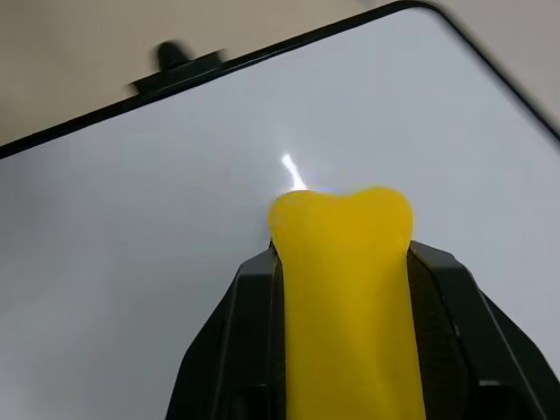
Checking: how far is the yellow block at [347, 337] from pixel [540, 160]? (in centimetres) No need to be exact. 8 cm or so.
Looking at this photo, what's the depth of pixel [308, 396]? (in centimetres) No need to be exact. Roughly 8 cm from the viewpoint.
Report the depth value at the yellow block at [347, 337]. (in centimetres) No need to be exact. Looks like 8 cm.
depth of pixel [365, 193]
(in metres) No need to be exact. Its depth is about 0.11 m.
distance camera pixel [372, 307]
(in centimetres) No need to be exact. Roughly 9 cm.
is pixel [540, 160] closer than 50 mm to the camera no
